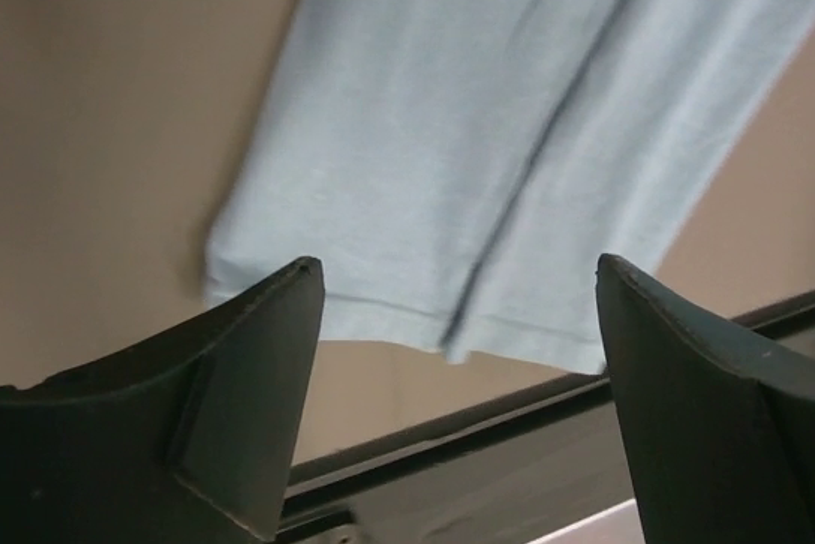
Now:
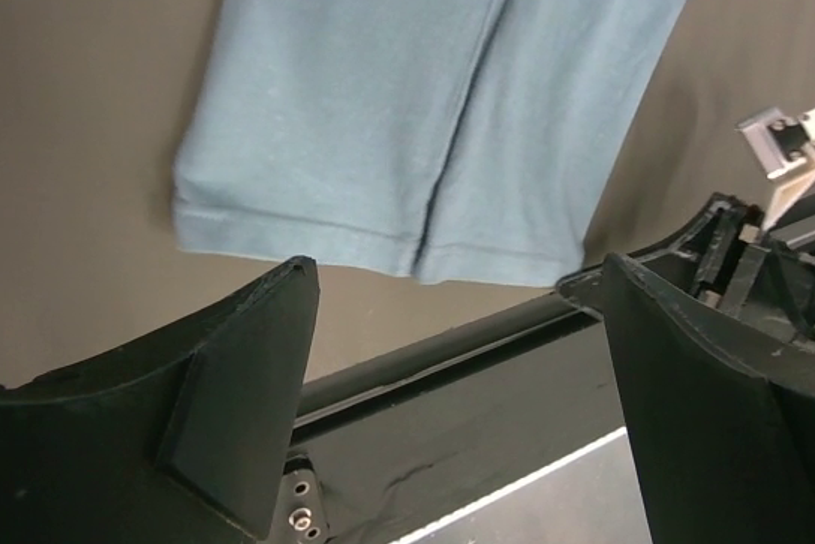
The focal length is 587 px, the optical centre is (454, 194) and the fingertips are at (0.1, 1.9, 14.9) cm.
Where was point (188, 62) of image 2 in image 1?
[229, 145]
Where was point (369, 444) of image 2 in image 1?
[410, 499]
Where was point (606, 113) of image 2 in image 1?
[668, 193]
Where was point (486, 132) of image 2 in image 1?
[536, 211]
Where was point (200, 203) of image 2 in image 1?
[231, 282]
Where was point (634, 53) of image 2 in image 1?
[708, 133]
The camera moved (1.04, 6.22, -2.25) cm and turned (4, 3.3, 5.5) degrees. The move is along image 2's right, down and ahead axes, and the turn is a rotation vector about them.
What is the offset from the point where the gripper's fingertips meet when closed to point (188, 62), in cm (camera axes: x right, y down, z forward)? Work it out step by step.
In image 1: (229, 145)
Lens distortion: small
Corrected for the turn = (229, 145) rotated by (-4, -3.3, -5.5) degrees = (188, 209)
Shift in y = 209 - 62 = 147 px
Pixels from centre = 209 - 194 = 15 px
Depth = (focal length * move down - pixels from centre * move ahead) / shift = (587 * 6.22 - 15 * (-2.25)) / 147 = (3651.14 - (-33.75)) / 147 = 3684.89 / 147 = 25.1 cm
Right of the camera = (x - centre x) * depth / focal length = (188 - 454) * 25.1 / 587 = -11.4 cm
Down from the camera = (y - centre y) * depth / focal length = (62 - 194) * 25.1 / 587 = -5.6 cm
Offset = (right, down, depth) - fingertips = (-11.4, -5.6, 25.1) - (0.1, 1.9, 14.9) = (-11.5, -7.5, 10.2) cm
Would closing now pinch that exact spot? no
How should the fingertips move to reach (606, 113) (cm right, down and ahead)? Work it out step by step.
In image 1: (668, 193)
Lens distortion: small
Corrected for the turn = (668, 193) rotated by (-4, -3.3, -5.5) degrees = (632, 215)
Shift in y = 215 - 113 = 102 px
Pixels from centre = 215 - 194 = 21 px
Depth = (focal length * move down - pixels from centre * move ahead) / shift = (587 * 6.22 - 21 * (-2.25)) / 102 = (3651.14 - (-47.25)) / 102 = 3698.39 / 102 = 36.3 cm
Right of the camera = (x - centre x) * depth / focal length = (606 - 454) * 36.3 / 587 = 9.4 cm
Down from the camera = (y - centre y) * depth / focal length = (113 - 194) * 36.3 / 587 = -5.0 cm
Offset = (right, down, depth) - fingertips = (9.4, -5.0, 36.3) - (0.1, 1.9, 14.9) = (9.3, -6.9, 21.4) cm
Would closing now pinch that exact spot? no
